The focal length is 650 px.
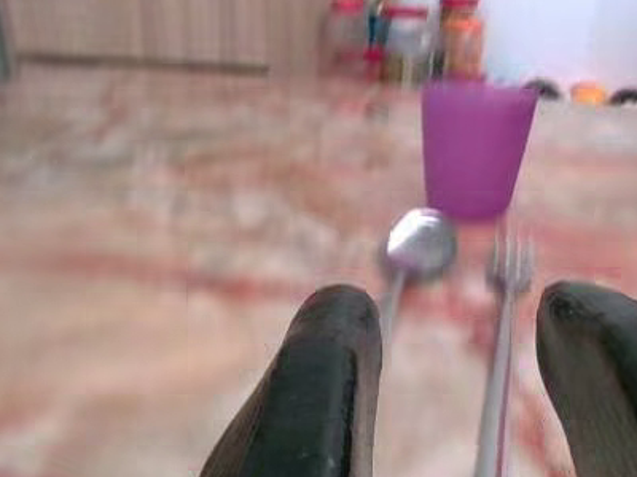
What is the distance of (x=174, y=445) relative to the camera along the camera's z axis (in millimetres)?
199

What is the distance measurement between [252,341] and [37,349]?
0.079 metres

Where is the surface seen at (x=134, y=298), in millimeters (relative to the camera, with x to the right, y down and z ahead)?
(-80, 26, 290)

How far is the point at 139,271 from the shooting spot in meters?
0.318

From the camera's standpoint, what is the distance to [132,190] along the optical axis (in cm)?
44.2

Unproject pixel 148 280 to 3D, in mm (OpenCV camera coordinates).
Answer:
(-79, 20, 308)

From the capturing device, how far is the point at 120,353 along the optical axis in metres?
0.249

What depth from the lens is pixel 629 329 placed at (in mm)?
73

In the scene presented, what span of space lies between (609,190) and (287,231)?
25.3 centimetres

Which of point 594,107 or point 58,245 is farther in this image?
point 594,107

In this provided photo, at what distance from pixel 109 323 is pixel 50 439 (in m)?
0.071

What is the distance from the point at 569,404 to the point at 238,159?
17.90 inches

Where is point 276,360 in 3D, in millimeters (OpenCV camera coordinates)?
(-5, 14, 75)

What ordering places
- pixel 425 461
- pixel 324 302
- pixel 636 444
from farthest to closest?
1. pixel 425 461
2. pixel 324 302
3. pixel 636 444

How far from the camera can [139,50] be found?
3.910 feet

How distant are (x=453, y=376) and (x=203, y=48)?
1021 millimetres

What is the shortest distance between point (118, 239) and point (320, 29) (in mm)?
1032

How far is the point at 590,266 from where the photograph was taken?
1.052 feet

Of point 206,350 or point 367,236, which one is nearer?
point 206,350

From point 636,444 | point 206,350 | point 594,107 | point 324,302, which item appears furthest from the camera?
point 594,107

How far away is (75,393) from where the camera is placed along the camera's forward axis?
0.740 feet

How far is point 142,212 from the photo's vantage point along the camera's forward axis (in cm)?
40.1

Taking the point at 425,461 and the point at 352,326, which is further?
the point at 425,461
